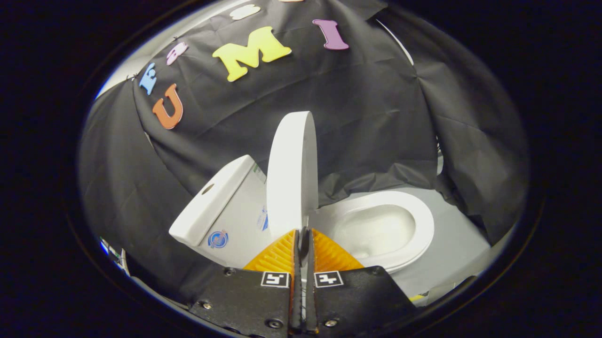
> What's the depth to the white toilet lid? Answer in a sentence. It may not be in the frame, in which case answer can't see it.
In camera coordinates, the white toilet lid has a depth of 13.9 cm.
